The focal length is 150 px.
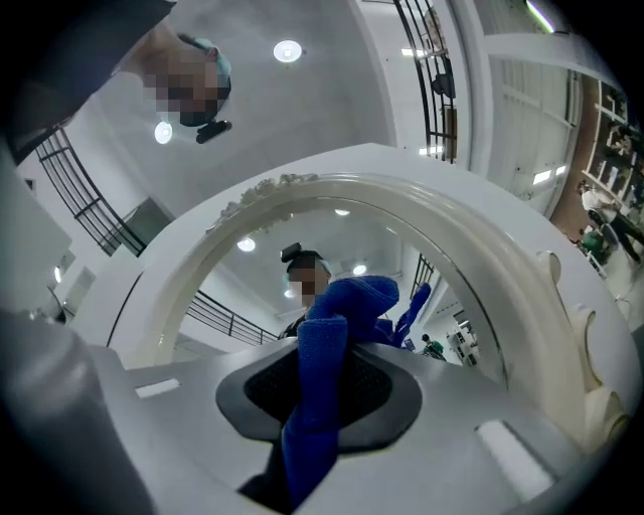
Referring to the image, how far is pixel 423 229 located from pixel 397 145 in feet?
15.63

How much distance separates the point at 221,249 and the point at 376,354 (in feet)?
1.30

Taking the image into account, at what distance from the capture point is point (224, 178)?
3.16 meters

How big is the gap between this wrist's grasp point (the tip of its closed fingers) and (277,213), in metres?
0.33

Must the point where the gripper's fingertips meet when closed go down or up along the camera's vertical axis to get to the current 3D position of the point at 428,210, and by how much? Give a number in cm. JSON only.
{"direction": "up", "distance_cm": 10.5}

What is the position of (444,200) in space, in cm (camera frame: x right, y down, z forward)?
(12.9, -6.4, 12.9)

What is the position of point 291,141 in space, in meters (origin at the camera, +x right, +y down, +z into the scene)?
(-0.695, -2.729, 2.918)

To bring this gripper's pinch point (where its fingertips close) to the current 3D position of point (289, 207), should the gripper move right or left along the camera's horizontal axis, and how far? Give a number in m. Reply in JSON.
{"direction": "left", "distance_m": 0.071}

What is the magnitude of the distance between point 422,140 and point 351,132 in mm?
2087

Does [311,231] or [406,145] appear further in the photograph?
[311,231]

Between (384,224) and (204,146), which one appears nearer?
(384,224)

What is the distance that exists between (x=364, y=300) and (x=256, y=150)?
4101 mm

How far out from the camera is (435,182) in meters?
0.23

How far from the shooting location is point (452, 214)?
0.12 meters

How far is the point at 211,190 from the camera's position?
325.0cm

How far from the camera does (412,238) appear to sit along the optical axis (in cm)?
16.9

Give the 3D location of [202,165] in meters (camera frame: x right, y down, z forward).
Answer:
(-2.870, -2.308, 2.763)

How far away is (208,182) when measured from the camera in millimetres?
3088

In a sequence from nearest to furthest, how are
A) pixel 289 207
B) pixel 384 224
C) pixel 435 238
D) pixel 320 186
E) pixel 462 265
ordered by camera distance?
pixel 462 265
pixel 435 238
pixel 384 224
pixel 320 186
pixel 289 207

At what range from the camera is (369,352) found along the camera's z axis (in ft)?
0.24

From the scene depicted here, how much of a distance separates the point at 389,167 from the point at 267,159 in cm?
381.7

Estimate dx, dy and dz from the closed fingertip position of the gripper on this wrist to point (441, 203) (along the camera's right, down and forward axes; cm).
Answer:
(13.0, -11.2, 2.2)

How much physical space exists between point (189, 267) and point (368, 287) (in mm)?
376

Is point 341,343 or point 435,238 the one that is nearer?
point 341,343

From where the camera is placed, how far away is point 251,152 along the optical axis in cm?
289.9

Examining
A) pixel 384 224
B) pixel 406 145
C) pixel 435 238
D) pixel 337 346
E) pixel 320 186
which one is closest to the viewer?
pixel 337 346

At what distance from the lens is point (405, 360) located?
6.0cm
